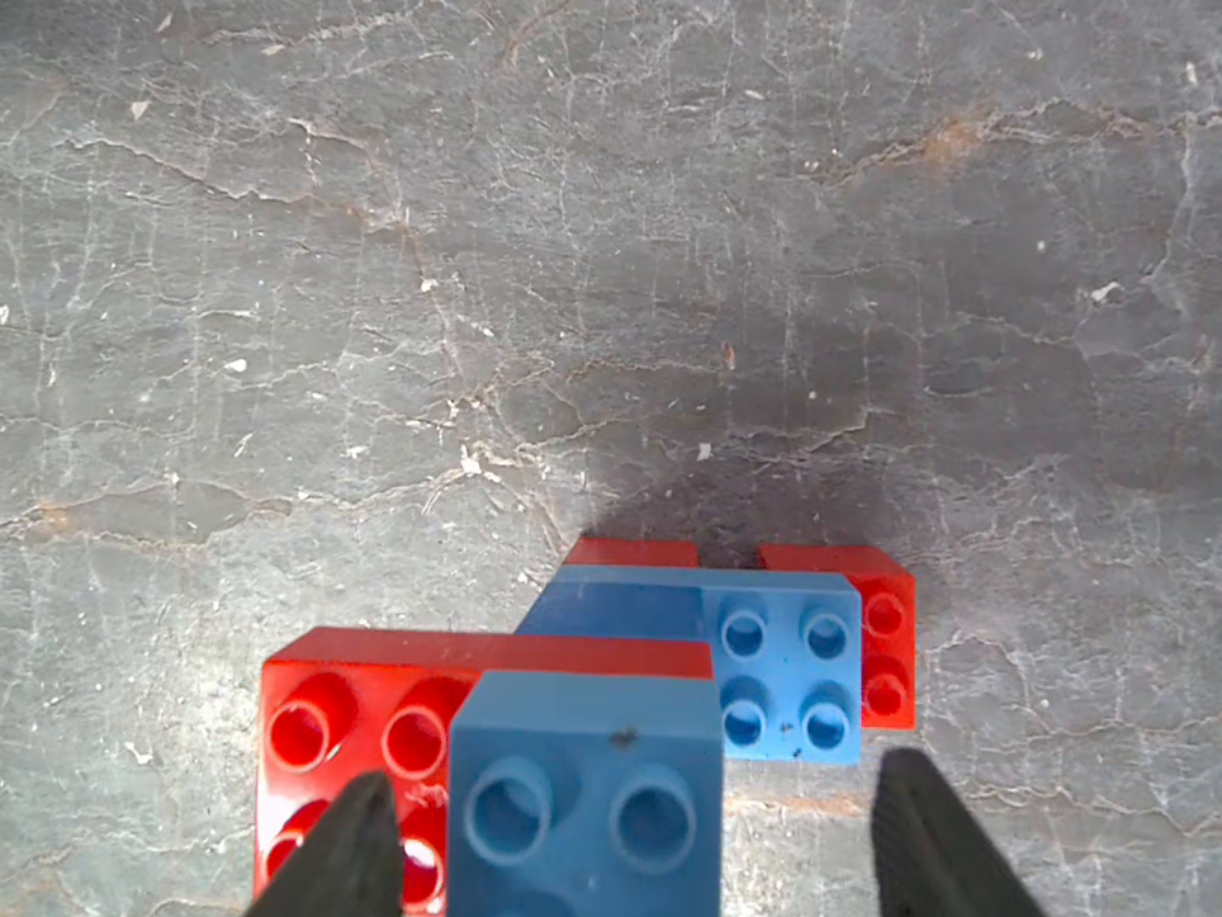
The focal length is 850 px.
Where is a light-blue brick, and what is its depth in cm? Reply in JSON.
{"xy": [583, 896], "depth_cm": 9.4}
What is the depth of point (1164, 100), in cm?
23.3
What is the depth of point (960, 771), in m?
0.226
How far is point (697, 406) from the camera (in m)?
0.235
